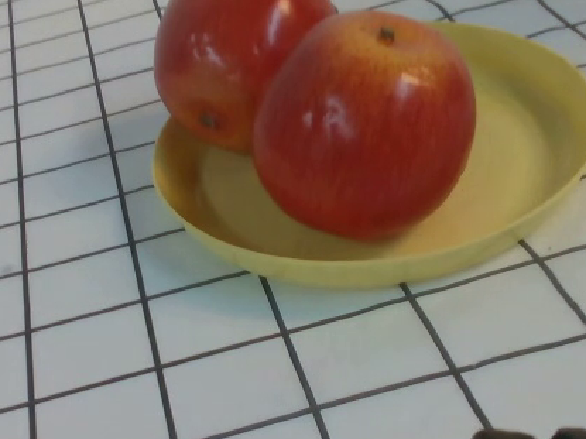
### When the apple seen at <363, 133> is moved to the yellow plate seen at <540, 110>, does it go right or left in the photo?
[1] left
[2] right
2

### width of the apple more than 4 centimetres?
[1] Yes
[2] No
1

